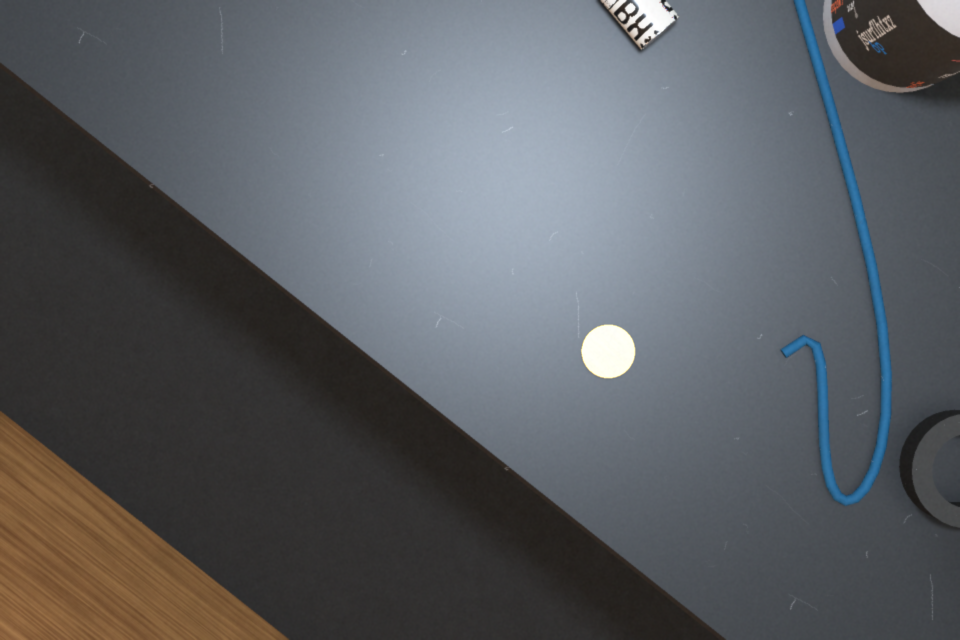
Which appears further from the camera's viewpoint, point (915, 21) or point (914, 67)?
point (914, 67)

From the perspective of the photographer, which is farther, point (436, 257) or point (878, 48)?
point (436, 257)

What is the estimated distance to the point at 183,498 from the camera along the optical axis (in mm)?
1360

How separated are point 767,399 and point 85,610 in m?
0.62

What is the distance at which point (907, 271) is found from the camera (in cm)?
64.2

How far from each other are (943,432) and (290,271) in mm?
289

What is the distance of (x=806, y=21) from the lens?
0.64 m

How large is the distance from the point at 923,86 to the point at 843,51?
0.04m

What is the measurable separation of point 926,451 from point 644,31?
8.45 inches

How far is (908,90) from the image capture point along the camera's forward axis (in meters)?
0.64

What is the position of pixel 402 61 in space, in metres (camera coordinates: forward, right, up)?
(0.640, -0.034, 0.113)

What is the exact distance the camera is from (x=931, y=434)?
62.4cm

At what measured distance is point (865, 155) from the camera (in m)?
0.64

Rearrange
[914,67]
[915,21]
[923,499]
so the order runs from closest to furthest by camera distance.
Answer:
[915,21] < [914,67] < [923,499]

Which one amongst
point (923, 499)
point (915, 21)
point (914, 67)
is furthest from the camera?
point (923, 499)

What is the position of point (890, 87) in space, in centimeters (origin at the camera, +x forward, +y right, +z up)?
(63.0, 17.6, 10.0)

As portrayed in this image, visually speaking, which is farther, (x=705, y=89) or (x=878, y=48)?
(x=705, y=89)

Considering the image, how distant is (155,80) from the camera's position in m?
0.64

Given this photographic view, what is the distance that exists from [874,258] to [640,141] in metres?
0.11

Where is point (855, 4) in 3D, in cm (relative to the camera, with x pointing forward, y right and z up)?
(58.6, 15.0, 12.6)

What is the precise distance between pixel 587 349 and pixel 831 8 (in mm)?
178

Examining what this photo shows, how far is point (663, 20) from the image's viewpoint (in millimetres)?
619

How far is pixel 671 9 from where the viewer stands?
0.62 metres
